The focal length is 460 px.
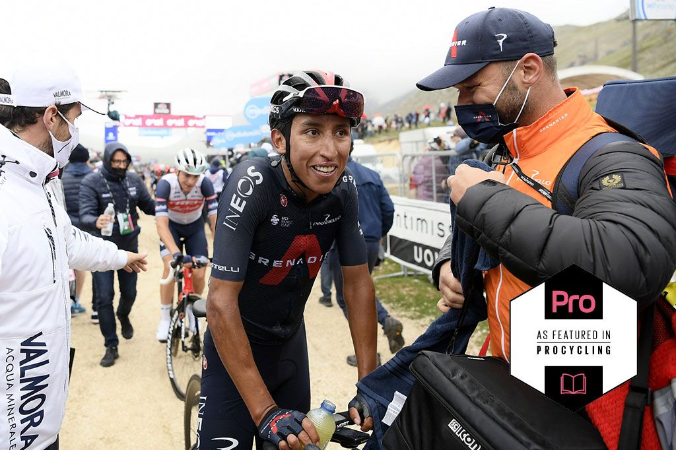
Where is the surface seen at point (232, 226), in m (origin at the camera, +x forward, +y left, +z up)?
(2.05, 0.48, -0.01)

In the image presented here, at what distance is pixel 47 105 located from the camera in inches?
94.5

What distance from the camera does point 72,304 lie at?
25.9 feet

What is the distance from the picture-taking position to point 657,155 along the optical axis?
4.25ft

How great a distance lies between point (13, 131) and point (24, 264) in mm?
777

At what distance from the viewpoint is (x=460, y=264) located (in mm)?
1687

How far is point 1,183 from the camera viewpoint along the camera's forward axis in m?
2.05

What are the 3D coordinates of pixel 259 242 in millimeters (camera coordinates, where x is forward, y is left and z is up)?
(2227, 385, -85)

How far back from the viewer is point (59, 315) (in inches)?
86.4

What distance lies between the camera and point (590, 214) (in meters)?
1.08

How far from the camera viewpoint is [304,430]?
5.95ft

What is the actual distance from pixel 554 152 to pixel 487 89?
0.33 m

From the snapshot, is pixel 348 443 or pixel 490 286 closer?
pixel 490 286

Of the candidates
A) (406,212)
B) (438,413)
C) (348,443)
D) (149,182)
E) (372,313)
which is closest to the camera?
(438,413)

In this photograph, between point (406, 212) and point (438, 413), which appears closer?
point (438, 413)

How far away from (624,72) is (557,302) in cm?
1386

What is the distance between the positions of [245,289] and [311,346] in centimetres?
418

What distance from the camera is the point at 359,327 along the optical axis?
2475 millimetres

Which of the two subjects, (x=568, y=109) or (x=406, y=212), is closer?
(x=568, y=109)

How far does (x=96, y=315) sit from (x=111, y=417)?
3.26 meters

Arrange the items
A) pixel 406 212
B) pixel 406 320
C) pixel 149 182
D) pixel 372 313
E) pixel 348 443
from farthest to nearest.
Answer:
pixel 149 182 > pixel 406 212 > pixel 406 320 > pixel 372 313 > pixel 348 443

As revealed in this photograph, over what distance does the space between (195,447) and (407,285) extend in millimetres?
5937

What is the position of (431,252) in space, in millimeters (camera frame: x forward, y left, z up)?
(7879, -1613, -473)
